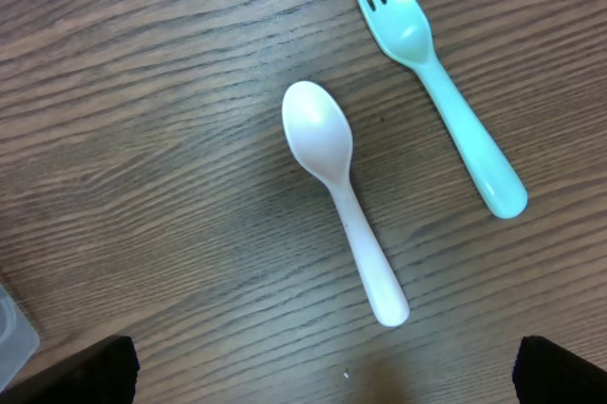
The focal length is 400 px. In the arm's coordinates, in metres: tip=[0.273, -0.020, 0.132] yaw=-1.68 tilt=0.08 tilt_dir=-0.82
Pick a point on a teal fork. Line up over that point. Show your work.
Teal fork: at (395, 17)
Going straight down, the gripper lands at: (307, 185)
Offset right in the picture: about 0.043 m
Offset up in the picture: about 0.086 m
Picture right, in the arm's axes = (cos(yaw), sin(yaw)) = (cos(-1.68), sin(-1.68)) = (-0.109, -0.994)
Picture up, in the arm's axes = (-sin(yaw), cos(yaw)) = (0.994, -0.109)
Move = offset right * picture right + offset up * picture up = 0.043 * (-0.109, -0.994) + 0.086 * (0.994, -0.109) = (0.081, -0.052) m
New position = tip + move = (0.273, -0.020) + (0.081, -0.052) = (0.354, -0.072) m
Distance to move = sqrt(0.081^2 + (-0.052)^2) = 0.096 m
Lined up to begin with (within 0.02 m)? 0.096 >= 0.02, so no
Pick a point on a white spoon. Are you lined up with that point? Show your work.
White spoon: at (318, 135)
Going straight down, the gripper lands at: (307, 185)
Offset right in the picture: about 0.006 m
Offset up in the picture: about 0.031 m
Picture right, in the arm's axes = (cos(yaw), sin(yaw)) = (cos(-1.68), sin(-1.68)) = (-0.109, -0.994)
Picture up, in the arm's axes = (-sin(yaw), cos(yaw)) = (0.994, -0.109)
Move = offset right * picture right + offset up * picture up = 0.006 * (-0.109, -0.994) + 0.031 * (0.994, -0.109) = (0.030, -0.009) m
New position = tip + move = (0.273, -0.020) + (0.030, -0.009) = (0.303, -0.029) m
Distance to move = sqrt(0.030^2 + (-0.009)^2) = 0.031 m
Lined up (within 0.02 m)? 0.031 >= 0.02, so no
